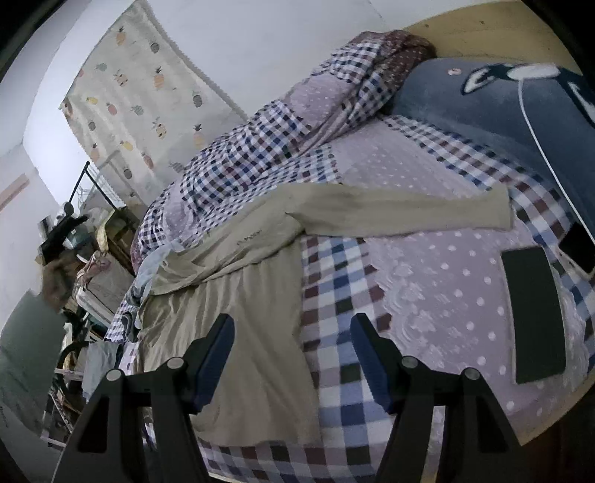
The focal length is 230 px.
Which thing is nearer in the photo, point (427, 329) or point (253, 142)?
point (427, 329)

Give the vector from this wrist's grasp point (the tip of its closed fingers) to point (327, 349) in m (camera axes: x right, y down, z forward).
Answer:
(0.040, 0.075, 0.136)

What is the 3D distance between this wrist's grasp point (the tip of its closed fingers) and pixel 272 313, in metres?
0.235

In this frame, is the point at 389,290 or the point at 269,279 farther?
the point at 269,279

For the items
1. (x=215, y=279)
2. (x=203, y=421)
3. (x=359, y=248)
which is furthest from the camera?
(x=215, y=279)

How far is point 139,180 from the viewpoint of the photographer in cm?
141.1

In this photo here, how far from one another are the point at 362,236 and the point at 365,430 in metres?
0.312

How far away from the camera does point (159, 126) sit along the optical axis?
1167 mm

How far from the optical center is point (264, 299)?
39.5 cm

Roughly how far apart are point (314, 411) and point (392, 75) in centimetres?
104.3

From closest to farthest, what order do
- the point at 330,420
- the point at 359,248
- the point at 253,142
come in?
1. the point at 330,420
2. the point at 359,248
3. the point at 253,142

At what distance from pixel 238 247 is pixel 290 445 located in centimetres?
49.0

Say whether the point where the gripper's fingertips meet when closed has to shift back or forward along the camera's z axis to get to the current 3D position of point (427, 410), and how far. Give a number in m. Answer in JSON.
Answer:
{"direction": "back", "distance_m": 0.080}

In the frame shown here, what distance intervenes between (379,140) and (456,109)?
0.293 m

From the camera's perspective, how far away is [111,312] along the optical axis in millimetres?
1213

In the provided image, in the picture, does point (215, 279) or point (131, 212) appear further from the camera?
point (131, 212)

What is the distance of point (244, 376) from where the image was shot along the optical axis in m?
0.290

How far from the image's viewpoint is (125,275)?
142.0 cm

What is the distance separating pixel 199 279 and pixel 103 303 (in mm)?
1251

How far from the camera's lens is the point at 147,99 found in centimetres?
102.2

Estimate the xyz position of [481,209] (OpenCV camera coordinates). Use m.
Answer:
(0.294, -0.077, 0.264)

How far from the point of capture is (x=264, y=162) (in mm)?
897

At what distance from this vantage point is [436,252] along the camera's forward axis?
266 mm

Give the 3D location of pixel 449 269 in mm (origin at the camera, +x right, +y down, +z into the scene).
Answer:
(193, 14, 238)

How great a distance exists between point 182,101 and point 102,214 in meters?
1.211

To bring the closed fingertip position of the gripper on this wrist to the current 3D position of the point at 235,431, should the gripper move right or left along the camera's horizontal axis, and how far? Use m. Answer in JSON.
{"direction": "left", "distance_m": 0.077}

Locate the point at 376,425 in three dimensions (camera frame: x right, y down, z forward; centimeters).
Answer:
(8.4, 16.7, 17.5)
